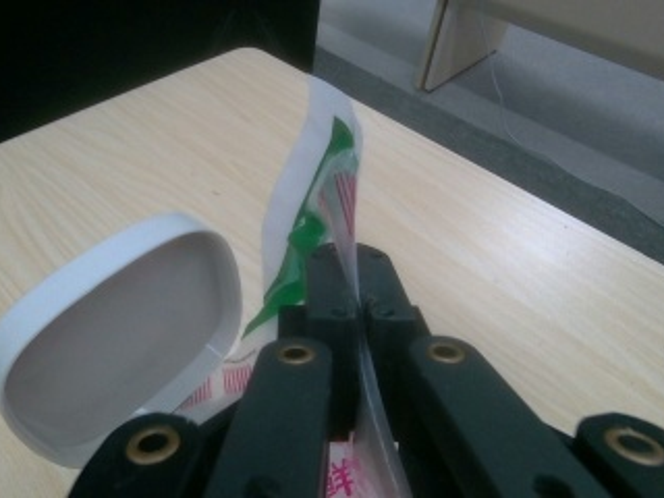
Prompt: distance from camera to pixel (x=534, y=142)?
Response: Approximately 1.589 m

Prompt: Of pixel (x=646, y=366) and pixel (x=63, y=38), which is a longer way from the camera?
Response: Pixel (x=63, y=38)

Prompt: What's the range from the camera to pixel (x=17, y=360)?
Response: Approximately 0.095 m

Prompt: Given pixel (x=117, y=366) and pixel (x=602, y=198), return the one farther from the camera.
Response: Pixel (x=602, y=198)

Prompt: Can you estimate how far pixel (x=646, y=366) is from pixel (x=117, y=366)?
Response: Approximately 0.333 m

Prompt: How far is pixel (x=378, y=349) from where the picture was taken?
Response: Approximately 0.081 m

